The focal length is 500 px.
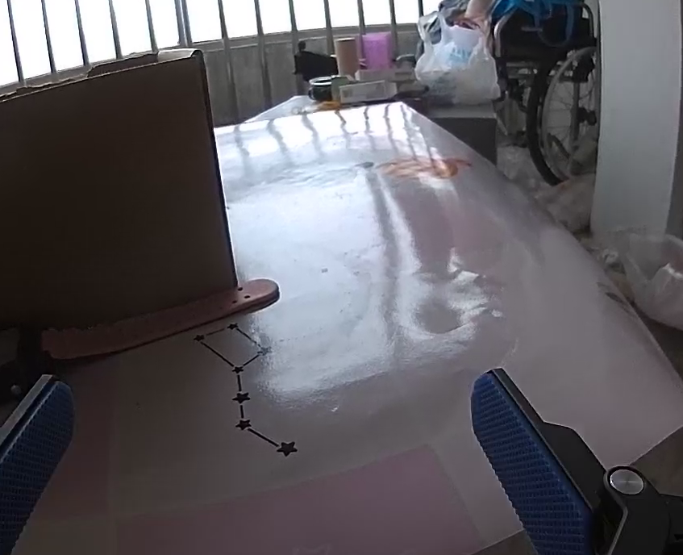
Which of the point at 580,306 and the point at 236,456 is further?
the point at 580,306

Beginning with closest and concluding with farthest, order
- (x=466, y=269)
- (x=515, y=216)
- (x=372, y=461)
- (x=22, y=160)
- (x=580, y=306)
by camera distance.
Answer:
(x=372, y=461) → (x=22, y=160) → (x=580, y=306) → (x=466, y=269) → (x=515, y=216)

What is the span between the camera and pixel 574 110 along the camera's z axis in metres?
1.50

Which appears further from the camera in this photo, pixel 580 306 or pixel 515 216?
pixel 515 216

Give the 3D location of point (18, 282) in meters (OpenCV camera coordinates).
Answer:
(-0.140, 0.004, 0.185)

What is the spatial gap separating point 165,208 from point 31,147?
0.210 feet

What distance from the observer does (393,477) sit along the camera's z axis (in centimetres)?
13.4

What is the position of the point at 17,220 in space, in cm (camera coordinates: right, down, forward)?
(-13.3, -2.2, 17.3)

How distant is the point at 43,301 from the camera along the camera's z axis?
194mm

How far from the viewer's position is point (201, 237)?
0.21m

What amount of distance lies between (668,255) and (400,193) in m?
0.96

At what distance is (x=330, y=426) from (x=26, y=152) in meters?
0.15

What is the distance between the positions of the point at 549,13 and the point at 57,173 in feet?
4.99

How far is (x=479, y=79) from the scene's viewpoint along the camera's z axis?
1.05 metres

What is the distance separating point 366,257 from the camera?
0.26 meters

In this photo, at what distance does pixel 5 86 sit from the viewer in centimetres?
164.4

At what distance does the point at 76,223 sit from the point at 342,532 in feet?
0.52

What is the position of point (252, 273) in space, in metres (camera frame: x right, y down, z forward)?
(-0.044, -0.002, 0.247)

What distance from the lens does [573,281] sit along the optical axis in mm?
222

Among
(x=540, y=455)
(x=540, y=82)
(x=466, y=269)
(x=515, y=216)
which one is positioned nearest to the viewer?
(x=540, y=455)

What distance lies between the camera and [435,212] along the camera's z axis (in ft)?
0.99

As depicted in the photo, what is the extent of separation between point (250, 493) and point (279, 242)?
16.8 centimetres

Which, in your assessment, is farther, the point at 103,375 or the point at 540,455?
the point at 103,375
